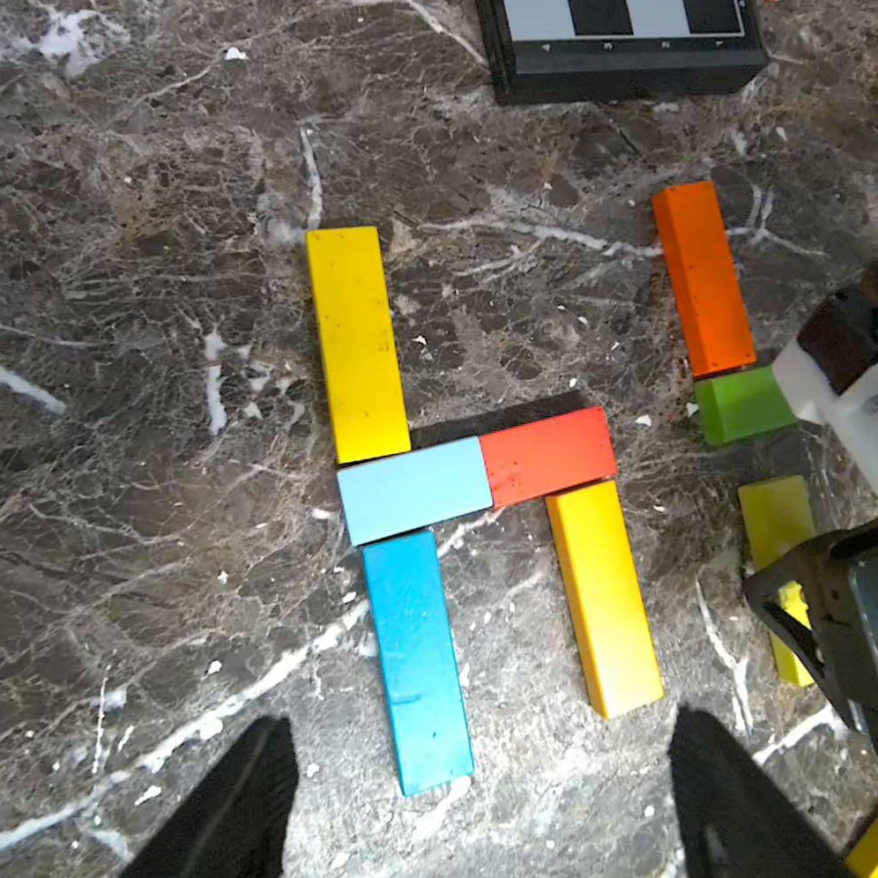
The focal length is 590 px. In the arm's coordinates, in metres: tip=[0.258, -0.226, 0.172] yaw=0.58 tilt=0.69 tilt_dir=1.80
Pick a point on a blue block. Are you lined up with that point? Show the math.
Blue block: pixel (403, 566)
Going straight down, the gripper lands at: (372, 606)
Gap right in the picture ≈ 0.012 m
Gap up in the picture ≈ 0.014 m
Picture right, in the arm's axes = (cos(yaw), sin(yaw)) = (cos(0.58), sin(0.58)) = (0.836, 0.548)
Picture up, in the arm's axes = (-sin(yaw), cos(yaw)) = (-0.548, 0.836)
Move = gap right · picture right + gap up · picture up = 0.012 · (0.836, 0.548) + 0.014 · (-0.548, 0.836) = (0.002, 0.018) m
Target = tip + move = (0.258, -0.226) + (0.002, 0.018) = (0.260, -0.208) m
Distance to move = √(0.002² + 0.018²) = 0.018 m
Lined up (within 0.02 m)? 0.018 < 0.02, so yes
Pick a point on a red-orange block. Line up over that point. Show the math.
Red-orange block: pixel (685, 206)
Going straight down, the gripper lands at: (372, 606)
Gap right in the picture ≈ 0.149 m
Gap up in the picture ≈ 0.174 m
Picture right, in the arm's axes = (cos(yaw), sin(yaw)) = (cos(0.58), sin(0.58)) = (0.836, 0.548)
Picture up, in the arm's axes = (-sin(yaw), cos(yaw)) = (-0.548, 0.836)
Move = gap right · picture right + gap up · picture up = 0.149 · (0.836, 0.548) + 0.174 · (-0.548, 0.836) = (0.029, 0.227) m
Target = tip + move = (0.258, -0.226) + (0.029, 0.227) = (0.287, 0.001) m
Distance to move = √(0.029² + 0.227²) = 0.229 m
Lined up to begin with (within 0.02 m)? 0.229 ≥ 0.02, so no
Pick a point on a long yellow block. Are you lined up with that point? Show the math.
Long yellow block: pixel (608, 613)
Going straight down, the gripper lands at: (372, 606)
Gap right in the picture ≈ 0.101 m
Gap up in the picture ≈ -0.006 m
Picture right, in the arm's axes = (cos(yaw), sin(yaw)) = (cos(0.58), sin(0.58)) = (0.836, 0.548)
Picture up, in the arm's axes = (-sin(yaw), cos(yaw)) = (-0.548, 0.836)
Move = gap right · picture right + gap up · picture up = 0.101 · (0.836, 0.548) + (-0.006) · (-0.548, 0.836) = (0.088, 0.050) m
Target = tip + move = (0.258, -0.226) + (0.088, 0.050) = (0.346, -0.176) m
Distance to move = √(0.088² + 0.050²) = 0.101 m
Lined up (within 0.02 m)? 0.101 ≥ 0.02, so no
